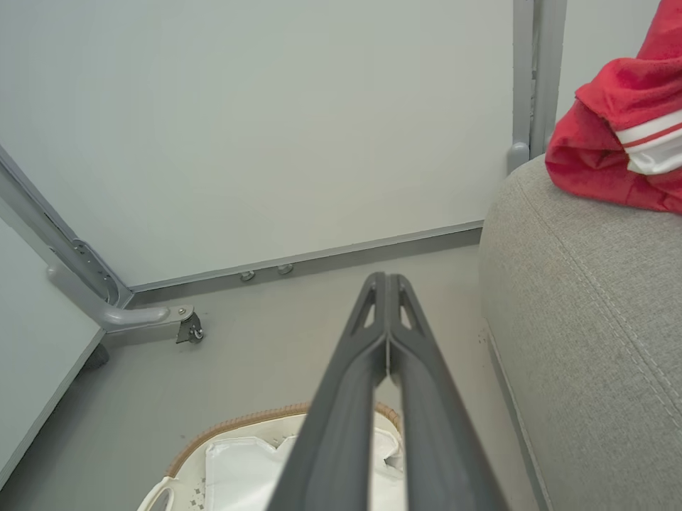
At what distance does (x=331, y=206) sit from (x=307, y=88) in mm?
234

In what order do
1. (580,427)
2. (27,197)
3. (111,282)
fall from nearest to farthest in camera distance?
(580,427), (27,197), (111,282)

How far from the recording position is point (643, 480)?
0.166 m

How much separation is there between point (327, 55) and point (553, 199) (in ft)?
1.568

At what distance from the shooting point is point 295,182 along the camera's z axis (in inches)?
30.52

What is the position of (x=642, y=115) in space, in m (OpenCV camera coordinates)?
(0.196, -0.093, 0.218)

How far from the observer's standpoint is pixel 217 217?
84.3cm

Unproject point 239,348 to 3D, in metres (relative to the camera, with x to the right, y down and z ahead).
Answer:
(-0.216, 0.201, 0.777)

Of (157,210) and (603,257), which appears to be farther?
(157,210)

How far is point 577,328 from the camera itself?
234 mm

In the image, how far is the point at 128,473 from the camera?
1.999 feet

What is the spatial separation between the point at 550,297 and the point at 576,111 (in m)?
0.151

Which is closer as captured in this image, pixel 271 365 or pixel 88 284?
pixel 271 365

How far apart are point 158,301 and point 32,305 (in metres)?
0.310

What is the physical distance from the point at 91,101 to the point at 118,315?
17.94 inches

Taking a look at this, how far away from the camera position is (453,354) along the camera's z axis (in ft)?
1.887

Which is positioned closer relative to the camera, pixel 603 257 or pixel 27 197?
pixel 603 257

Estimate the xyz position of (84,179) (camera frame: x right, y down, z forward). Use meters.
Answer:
(-0.544, -0.160, 0.812)

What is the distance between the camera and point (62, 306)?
0.780 m

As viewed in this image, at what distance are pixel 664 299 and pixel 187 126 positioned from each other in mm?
771

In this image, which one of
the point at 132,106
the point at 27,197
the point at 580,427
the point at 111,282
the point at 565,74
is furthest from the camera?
the point at 111,282

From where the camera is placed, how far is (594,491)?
0.654 ft

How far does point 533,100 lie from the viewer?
0.647 m
